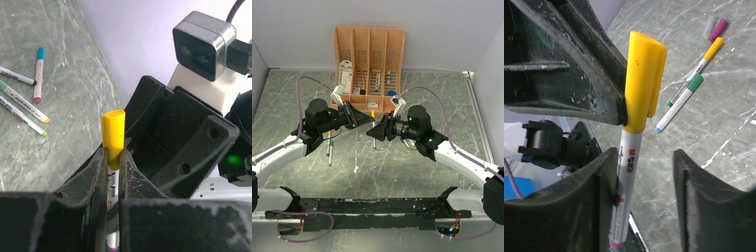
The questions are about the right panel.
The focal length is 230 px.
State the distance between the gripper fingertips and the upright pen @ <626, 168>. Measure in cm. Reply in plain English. Straight-line range from the fingertips to the upright pen @ <626, 168>: 3.9 cm.
